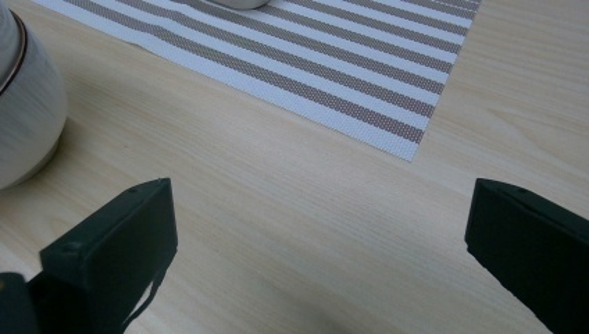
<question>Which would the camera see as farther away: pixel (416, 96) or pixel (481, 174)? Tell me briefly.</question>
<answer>Probably pixel (416, 96).</answer>
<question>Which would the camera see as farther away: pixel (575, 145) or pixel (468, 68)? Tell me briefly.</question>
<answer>Probably pixel (468, 68).</answer>
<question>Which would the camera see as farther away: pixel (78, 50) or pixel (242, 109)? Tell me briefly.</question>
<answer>Probably pixel (78, 50).</answer>
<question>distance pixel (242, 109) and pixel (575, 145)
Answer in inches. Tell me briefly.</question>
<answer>Approximately 8.2 inches.</answer>
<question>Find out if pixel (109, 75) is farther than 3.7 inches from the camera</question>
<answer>yes</answer>
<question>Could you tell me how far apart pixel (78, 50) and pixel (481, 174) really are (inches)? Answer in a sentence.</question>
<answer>They're about 12.0 inches apart.</answer>
